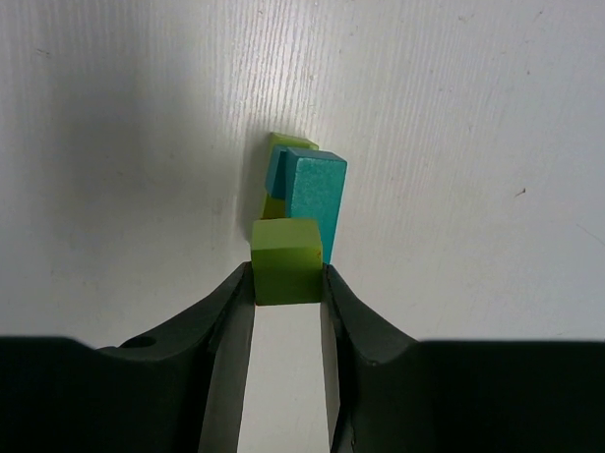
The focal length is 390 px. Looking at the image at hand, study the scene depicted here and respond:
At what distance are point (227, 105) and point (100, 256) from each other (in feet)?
0.403

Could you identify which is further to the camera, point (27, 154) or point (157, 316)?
point (157, 316)

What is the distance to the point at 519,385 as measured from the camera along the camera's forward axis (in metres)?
0.032

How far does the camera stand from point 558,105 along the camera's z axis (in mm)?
281

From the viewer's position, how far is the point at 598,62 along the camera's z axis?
27.6 cm

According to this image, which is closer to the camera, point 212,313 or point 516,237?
point 212,313

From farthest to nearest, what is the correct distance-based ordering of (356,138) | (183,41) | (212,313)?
(356,138) → (183,41) → (212,313)

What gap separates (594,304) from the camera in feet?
1.218

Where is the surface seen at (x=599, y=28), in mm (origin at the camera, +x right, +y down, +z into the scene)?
(208, -138, 267)

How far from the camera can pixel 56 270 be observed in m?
0.236

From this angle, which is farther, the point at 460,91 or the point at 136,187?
the point at 460,91

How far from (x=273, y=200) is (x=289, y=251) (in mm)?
86

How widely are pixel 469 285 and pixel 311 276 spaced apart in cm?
22.7

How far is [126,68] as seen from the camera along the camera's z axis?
0.208 metres

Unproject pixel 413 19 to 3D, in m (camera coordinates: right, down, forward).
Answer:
(0.068, -0.127, 0.234)

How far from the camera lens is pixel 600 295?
1.209ft

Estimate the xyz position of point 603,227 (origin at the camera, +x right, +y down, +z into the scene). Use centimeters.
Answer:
(26.7, 0.1, 33.6)

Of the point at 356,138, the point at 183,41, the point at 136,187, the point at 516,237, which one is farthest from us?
the point at 516,237

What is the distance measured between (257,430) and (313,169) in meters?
0.252

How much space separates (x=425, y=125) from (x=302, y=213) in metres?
0.130

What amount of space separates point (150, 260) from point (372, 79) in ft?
0.600

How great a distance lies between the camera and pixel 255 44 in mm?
219

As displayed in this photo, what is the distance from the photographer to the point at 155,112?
219mm
